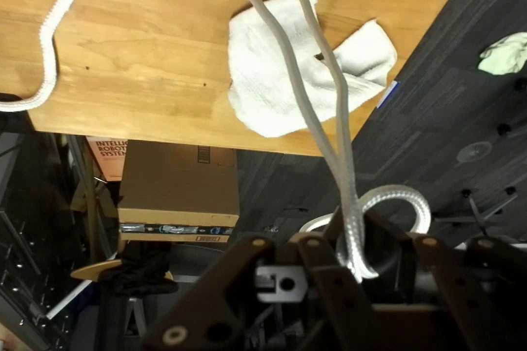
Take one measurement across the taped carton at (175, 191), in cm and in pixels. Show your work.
True span: about 32.5 cm
Endpoints: (120, 190), (237, 193)
Span in pixels = sqrt((237 - 120)^2 + (193 - 190)^2) = 117 px
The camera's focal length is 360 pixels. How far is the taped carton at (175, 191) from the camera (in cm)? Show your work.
Depth = focal length * true span / span in pixels = 360 * 32.5 / 117 = 100.0 cm
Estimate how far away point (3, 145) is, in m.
1.17
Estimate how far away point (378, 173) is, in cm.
246.5
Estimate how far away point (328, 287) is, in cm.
9.4
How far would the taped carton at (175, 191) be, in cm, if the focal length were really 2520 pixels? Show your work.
Depth = focal length * true span / span in pixels = 2520 * 32.5 / 117 = 700.0 cm
